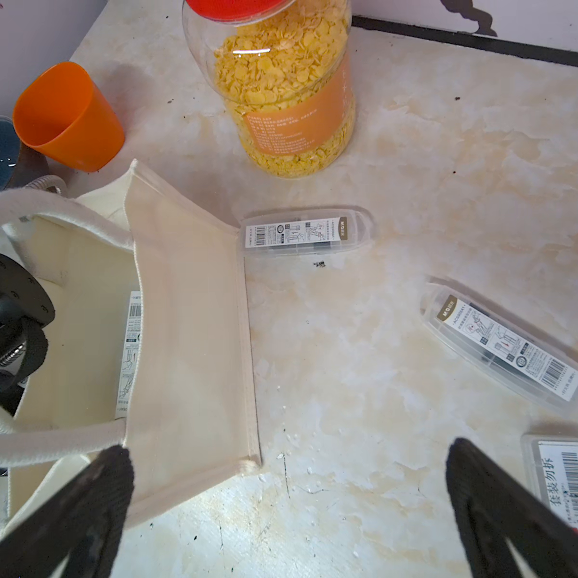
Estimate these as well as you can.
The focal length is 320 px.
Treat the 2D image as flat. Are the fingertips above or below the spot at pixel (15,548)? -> above
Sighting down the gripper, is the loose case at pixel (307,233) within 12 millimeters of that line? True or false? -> false
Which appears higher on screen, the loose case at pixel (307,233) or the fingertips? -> the loose case at pixel (307,233)
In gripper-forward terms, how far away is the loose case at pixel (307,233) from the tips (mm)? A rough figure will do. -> 268
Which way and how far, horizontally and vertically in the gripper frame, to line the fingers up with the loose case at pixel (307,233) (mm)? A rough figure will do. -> 16 to the right, then 25 down
